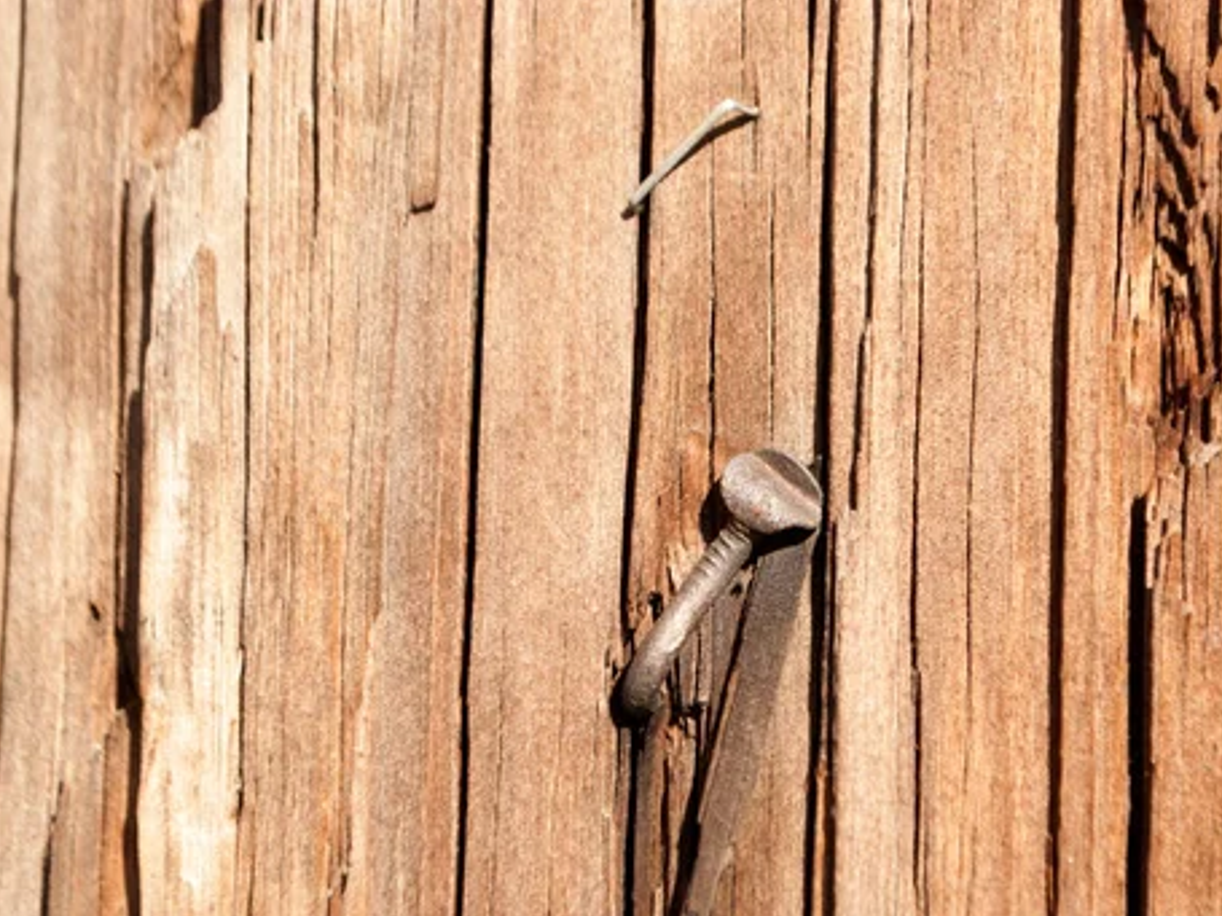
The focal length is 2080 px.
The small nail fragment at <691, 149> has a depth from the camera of 172 millimeters.
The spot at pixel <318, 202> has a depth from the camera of 167 millimeters.
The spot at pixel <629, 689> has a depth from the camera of 168 millimeters.
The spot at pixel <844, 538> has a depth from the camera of 170 millimeters.
